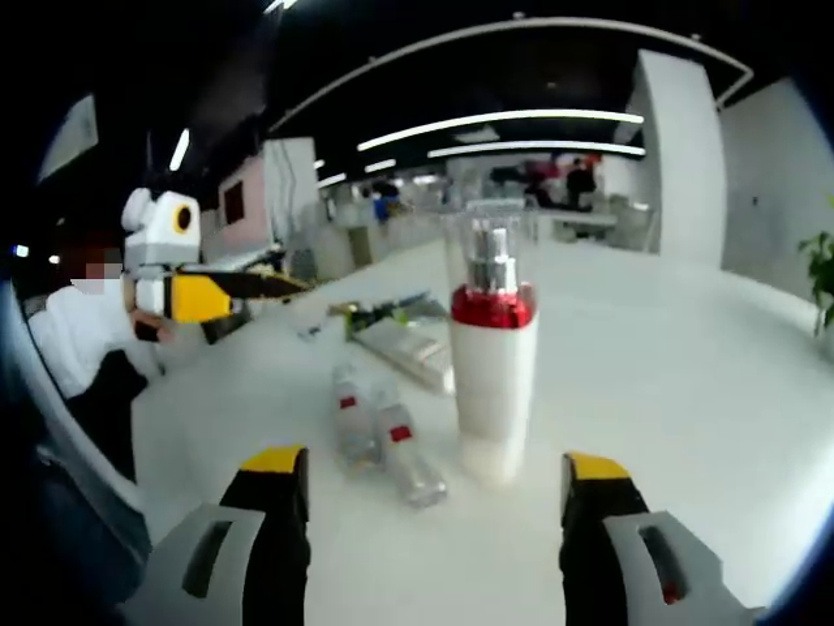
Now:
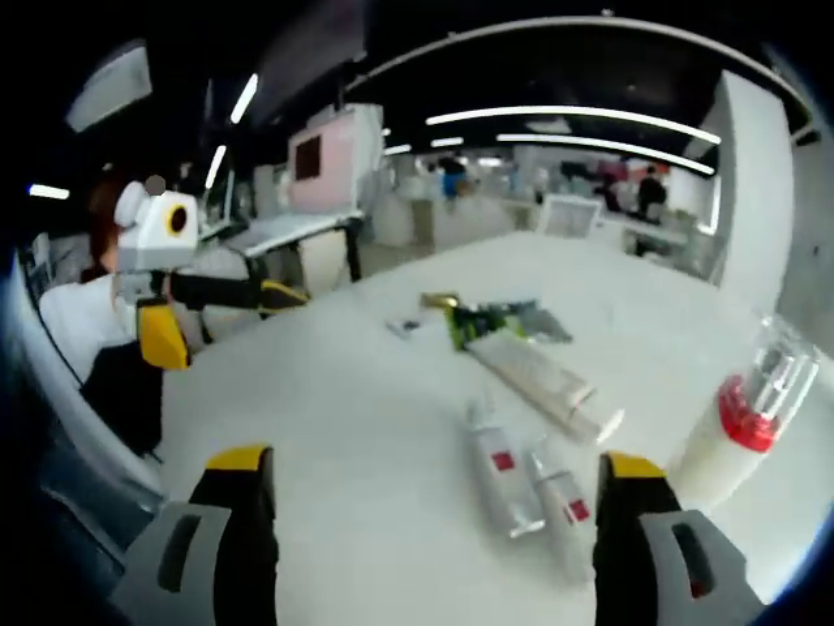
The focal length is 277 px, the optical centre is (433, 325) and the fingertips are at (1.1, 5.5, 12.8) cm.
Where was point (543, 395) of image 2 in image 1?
[401, 358]
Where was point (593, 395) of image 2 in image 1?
[442, 350]
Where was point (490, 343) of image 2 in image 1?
[371, 330]
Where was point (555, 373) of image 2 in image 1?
[413, 340]
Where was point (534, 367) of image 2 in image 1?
[397, 339]
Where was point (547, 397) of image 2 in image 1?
[403, 358]
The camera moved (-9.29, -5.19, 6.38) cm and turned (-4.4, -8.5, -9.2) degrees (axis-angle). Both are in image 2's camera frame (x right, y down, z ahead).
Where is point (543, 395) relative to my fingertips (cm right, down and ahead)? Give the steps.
Match in image 1: (401, 358)
Lens distortion: too large to triangulate
Estimated depth: about 23.4 cm
Right of the camera: about 10.0 cm
Down from the camera: about 6.4 cm
From the fingertips = (right, down, depth) - fingertips = (10.0, 6.4, 23.4) - (1.1, 5.5, 12.8) = (8.9, 0.9, 10.6) cm
Between the fingers? no
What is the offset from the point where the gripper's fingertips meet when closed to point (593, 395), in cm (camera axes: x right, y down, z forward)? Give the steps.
Match in image 1: (442, 350)
Lens distortion: too large to triangulate
Estimated depth: about 20.6 cm
Right of the camera: about 13.8 cm
Down from the camera: about 6.1 cm
From the fingertips = (right, down, depth) - fingertips = (13.8, 6.1, 20.6) - (1.1, 5.5, 12.8) = (12.7, 0.6, 7.8) cm
Between the fingers? no
